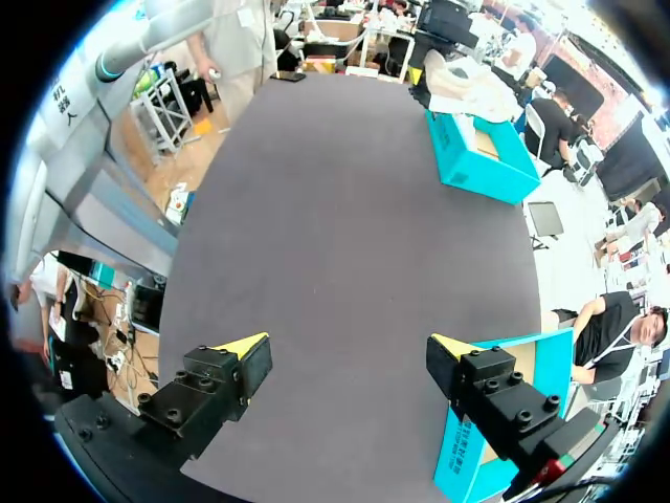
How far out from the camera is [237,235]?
16.93 inches

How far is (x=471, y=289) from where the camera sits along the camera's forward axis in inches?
17.63

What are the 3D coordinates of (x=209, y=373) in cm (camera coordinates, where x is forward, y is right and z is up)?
(6.0, -5.1, -4.2)

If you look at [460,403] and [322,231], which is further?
[322,231]

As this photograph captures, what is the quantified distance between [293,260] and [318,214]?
0.377 ft

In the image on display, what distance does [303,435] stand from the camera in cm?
31.5

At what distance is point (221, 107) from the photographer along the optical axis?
1.64 m

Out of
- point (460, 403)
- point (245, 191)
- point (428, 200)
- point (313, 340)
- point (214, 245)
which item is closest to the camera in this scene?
point (460, 403)

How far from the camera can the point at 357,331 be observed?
39.6 centimetres

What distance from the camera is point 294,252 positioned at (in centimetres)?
43.3

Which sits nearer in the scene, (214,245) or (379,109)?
(214,245)

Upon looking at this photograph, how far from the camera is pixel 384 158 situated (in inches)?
21.36

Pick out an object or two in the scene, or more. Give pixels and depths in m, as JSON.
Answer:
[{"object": "table", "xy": [335, 210], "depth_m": 0.473}]

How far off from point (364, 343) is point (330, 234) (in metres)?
0.23

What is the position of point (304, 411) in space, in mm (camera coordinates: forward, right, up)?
(334, -87, -287)

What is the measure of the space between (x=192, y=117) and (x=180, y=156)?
2.269 ft

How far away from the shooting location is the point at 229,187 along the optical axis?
1.534 feet

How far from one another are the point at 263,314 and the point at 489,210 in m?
0.63
